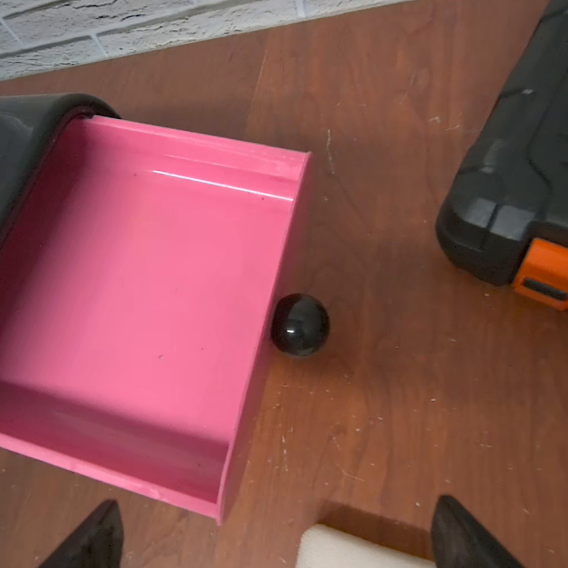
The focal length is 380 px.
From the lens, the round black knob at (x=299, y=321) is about 18.1 centimetres away.
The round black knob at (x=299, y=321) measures 2.7 centimetres across.
